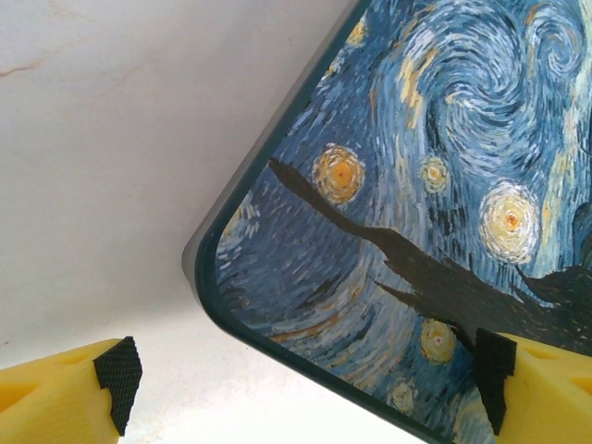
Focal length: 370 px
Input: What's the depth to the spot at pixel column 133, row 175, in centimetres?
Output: approx. 13.3 cm
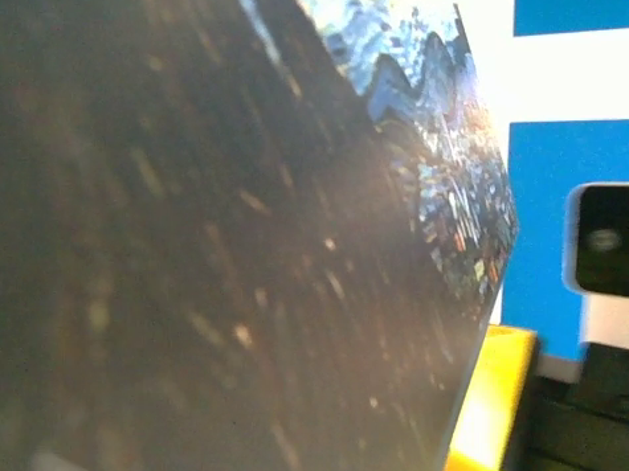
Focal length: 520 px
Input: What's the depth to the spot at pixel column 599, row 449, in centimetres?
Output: approx. 17.3 cm
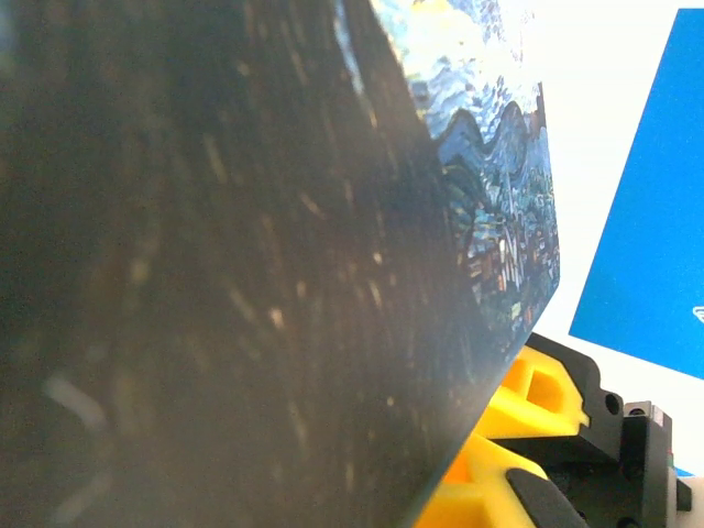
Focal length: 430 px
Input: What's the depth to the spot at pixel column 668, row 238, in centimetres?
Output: approx. 53.2 cm
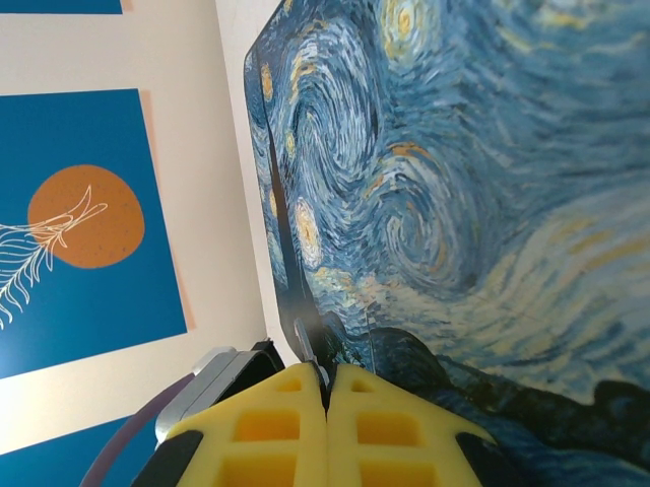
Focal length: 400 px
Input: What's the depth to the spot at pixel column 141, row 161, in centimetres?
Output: approx. 64.0 cm
